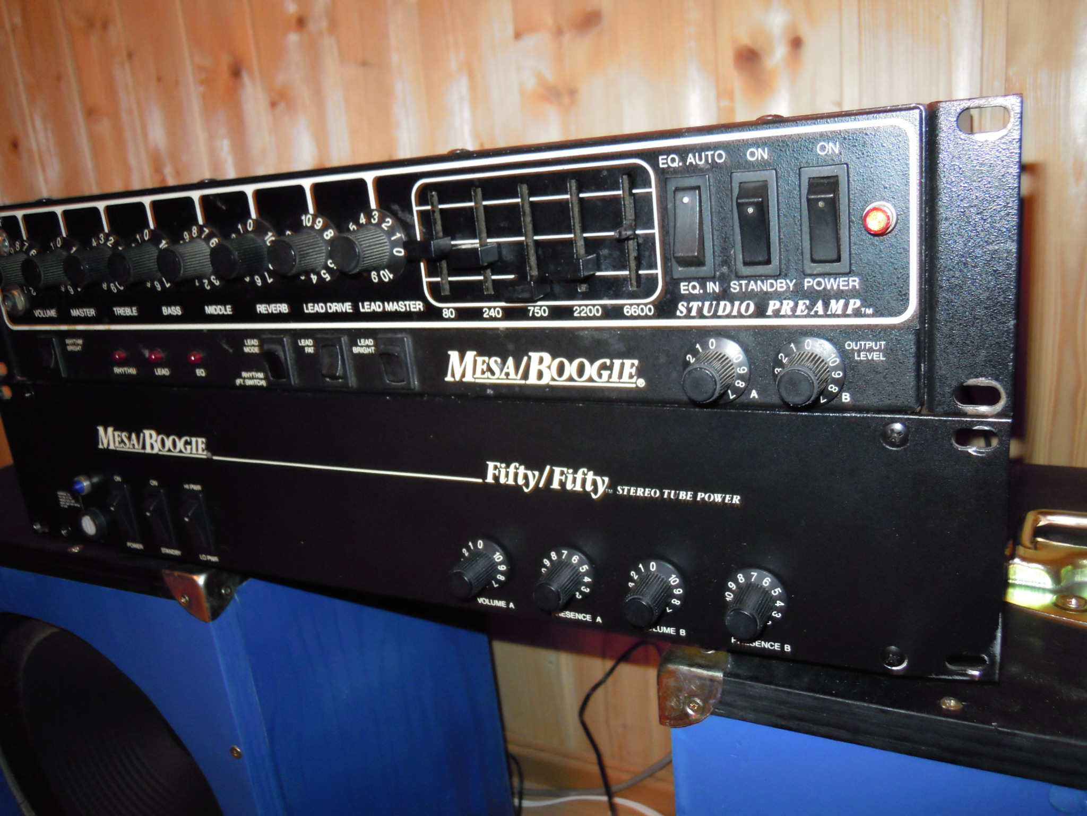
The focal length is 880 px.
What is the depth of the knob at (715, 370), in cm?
27.6
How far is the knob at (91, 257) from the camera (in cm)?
39.4
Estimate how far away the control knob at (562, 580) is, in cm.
33.1
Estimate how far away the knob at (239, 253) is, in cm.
34.7
